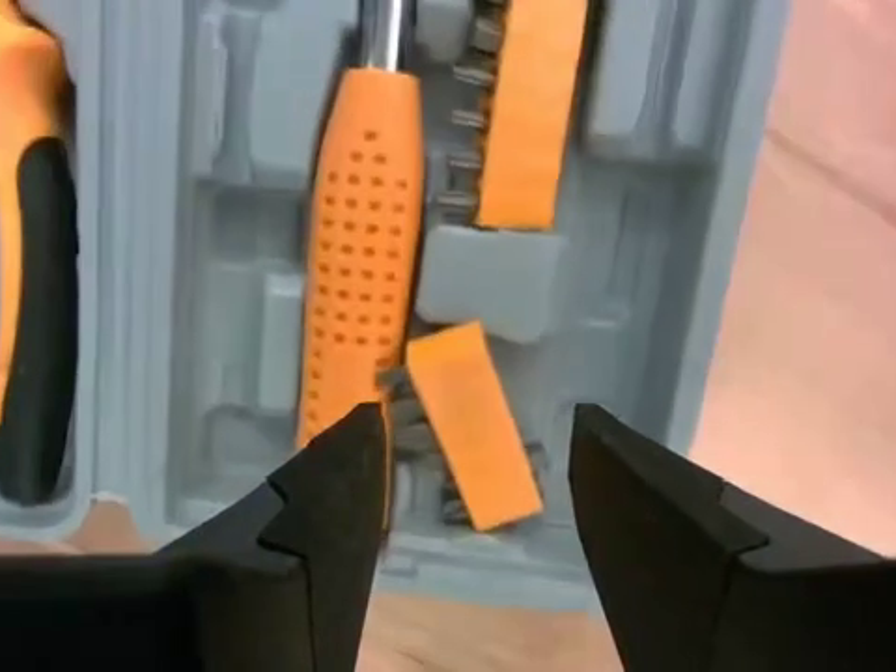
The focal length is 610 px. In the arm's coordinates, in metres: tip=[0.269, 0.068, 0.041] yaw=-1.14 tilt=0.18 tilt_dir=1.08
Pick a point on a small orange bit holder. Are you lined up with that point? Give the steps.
Small orange bit holder: pixel (473, 420)
Where the gripper would land: (499, 397)
Error right in the image ~ -0.005 m
Error up in the image ~ -0.006 m
Image right, in the arm's axes = (cos(yaw), sin(yaw)) = (cos(-1.14), sin(-1.14)) = (0.418, -0.909)
Image up, in the arm's axes = (-sin(yaw), cos(yaw)) = (0.909, 0.418)
Move = error right * image right + error up * image up = -0.005 * (0.418, -0.909) + (-0.006) * (0.909, 0.418) = (-0.008, 0.002) m
New position = tip + move = (0.269, 0.068) + (-0.008, 0.002) = (0.261, 0.070) m
Distance to move = sqrt((-0.008)**2 + 0.002**2) = 0.008 m
Lined up (within 0.02 m)? 0.008 < 0.02, so yes
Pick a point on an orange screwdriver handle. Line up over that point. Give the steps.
Orange screwdriver handle: pixel (350, 280)
Where the gripper would land: (499, 397)
Error right in the image ~ -0.032 m
Error up in the image ~ 0.024 m
Image right, in the arm's axes = (cos(yaw), sin(yaw)) = (cos(-1.14), sin(-1.14)) = (0.418, -0.909)
Image up, in the arm's axes = (-sin(yaw), cos(yaw)) = (0.909, 0.418)
Move = error right * image right + error up * image up = -0.032 * (0.418, -0.909) + 0.024 * (0.909, 0.418) = (0.008, 0.039) m
New position = tip + move = (0.269, 0.068) + (0.008, 0.039) = (0.277, 0.107) m
Distance to move = sqrt(0.008**2 + 0.039**2) = 0.040 m
Lined up before the move (within 0.02 m)? 0.040 >= 0.02, so no
